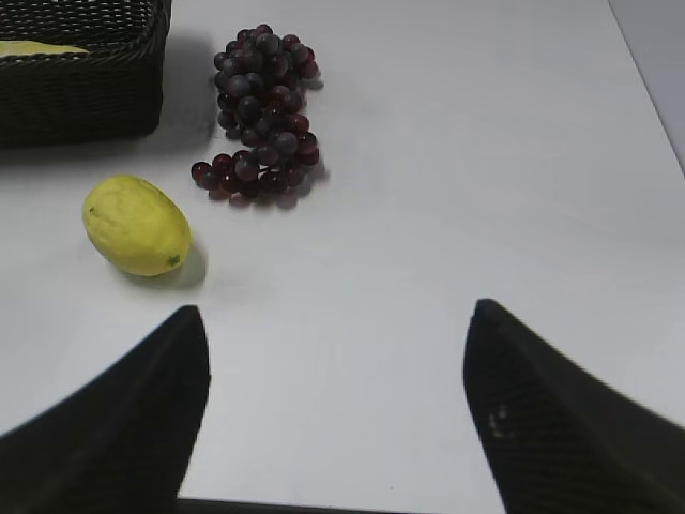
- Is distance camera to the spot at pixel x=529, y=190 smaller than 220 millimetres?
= no
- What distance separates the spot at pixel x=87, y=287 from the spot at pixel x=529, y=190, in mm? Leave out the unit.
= 366
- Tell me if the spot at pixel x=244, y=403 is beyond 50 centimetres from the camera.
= no
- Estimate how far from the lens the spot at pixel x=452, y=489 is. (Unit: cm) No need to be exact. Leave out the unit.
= 31
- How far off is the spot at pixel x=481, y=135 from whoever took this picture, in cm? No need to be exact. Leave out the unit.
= 50
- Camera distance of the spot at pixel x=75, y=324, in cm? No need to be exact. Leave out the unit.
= 38
